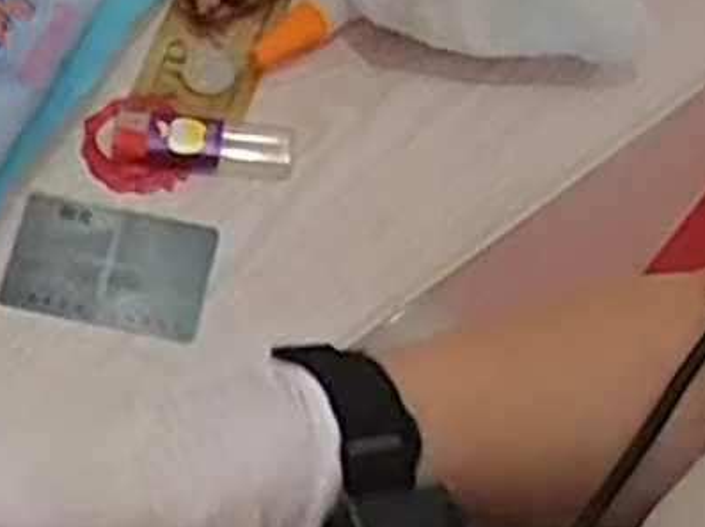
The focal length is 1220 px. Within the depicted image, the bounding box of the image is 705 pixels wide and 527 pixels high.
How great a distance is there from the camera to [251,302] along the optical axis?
0.52 meters

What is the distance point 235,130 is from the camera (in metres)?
0.55

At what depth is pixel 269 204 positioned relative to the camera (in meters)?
0.54

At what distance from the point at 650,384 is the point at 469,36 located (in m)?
0.23

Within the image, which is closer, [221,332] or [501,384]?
[501,384]

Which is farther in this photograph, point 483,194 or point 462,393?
point 483,194

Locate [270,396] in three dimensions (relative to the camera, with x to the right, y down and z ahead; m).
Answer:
(-0.023, 0.038, 0.350)

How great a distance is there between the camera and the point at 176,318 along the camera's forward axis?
51.2 centimetres

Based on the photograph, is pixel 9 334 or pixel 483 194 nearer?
pixel 9 334

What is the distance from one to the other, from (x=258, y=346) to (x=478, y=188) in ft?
0.42

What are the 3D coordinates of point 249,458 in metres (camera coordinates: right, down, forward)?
(-0.028, 0.053, 0.338)

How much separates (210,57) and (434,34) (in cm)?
10.6

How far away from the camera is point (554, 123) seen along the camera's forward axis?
576 millimetres

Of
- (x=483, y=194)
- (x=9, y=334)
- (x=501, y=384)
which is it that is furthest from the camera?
(x=483, y=194)

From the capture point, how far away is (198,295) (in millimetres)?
517

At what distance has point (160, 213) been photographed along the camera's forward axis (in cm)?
53.2

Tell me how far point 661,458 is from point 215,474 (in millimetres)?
149

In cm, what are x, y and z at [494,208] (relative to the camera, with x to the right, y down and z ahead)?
(6.3, -2.5, 56.1)

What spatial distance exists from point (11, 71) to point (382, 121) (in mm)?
171

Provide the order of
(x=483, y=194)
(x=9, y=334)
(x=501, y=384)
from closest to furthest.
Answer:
(x=501, y=384) < (x=9, y=334) < (x=483, y=194)

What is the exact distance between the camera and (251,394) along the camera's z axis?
35.1 cm

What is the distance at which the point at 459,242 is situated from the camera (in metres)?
0.55

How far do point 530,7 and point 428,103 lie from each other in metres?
0.06
